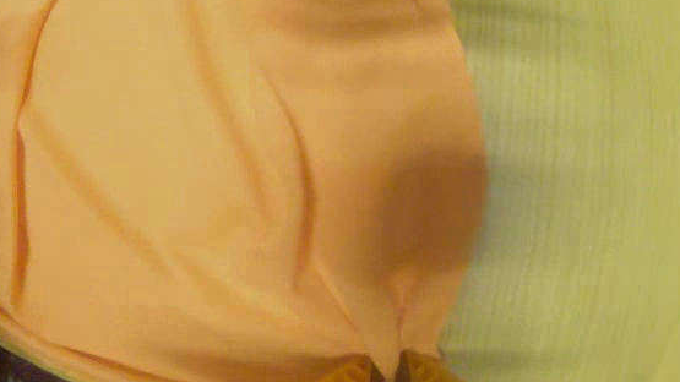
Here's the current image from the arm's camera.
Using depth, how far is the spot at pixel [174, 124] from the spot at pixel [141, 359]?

Looks like 11.4 cm.

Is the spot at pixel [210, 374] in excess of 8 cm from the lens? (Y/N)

Y

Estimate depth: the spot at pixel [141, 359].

Around 14.1 cm.

